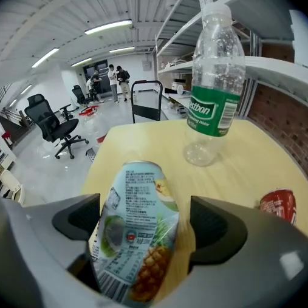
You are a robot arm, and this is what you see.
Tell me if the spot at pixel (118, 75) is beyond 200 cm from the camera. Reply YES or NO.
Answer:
YES
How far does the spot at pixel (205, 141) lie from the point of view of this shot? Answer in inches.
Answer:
5.3 in
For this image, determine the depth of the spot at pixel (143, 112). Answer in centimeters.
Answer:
109.7 cm
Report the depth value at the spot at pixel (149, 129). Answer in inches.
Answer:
10.7 in
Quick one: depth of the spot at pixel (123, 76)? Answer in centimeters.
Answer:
281.9 cm
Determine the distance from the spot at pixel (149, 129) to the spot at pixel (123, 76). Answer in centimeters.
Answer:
410.2 cm
